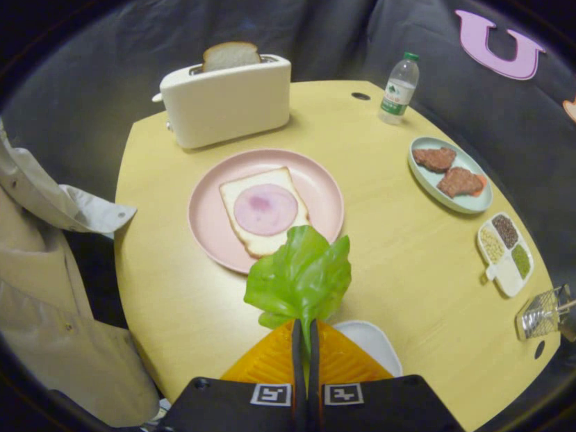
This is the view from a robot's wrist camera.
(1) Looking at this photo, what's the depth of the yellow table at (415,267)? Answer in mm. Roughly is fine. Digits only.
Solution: 273
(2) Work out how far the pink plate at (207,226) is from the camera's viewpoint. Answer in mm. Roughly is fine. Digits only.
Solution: 284
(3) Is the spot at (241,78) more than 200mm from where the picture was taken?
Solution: yep
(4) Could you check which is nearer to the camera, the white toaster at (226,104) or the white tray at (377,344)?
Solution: white tray
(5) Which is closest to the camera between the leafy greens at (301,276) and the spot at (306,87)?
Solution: leafy greens at (301,276)
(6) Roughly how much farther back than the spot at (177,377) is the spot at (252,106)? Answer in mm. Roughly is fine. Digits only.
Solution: 161
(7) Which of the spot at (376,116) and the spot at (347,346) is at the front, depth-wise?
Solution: spot at (347,346)
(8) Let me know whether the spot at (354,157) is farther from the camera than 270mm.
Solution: yep
